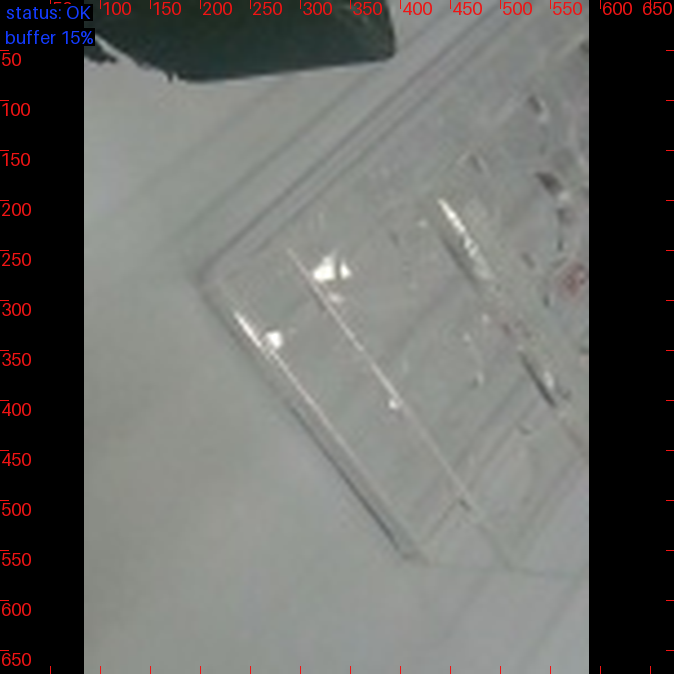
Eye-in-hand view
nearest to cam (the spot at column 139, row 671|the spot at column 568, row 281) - the spot at column 568, row 281
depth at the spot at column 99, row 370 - 18 cm
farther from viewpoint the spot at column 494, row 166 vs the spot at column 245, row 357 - the spot at column 245, row 357
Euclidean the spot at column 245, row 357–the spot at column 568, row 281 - 7 cm
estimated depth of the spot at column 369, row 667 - 20 cm
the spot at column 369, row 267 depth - 21 cm
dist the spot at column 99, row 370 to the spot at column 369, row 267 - 7 cm
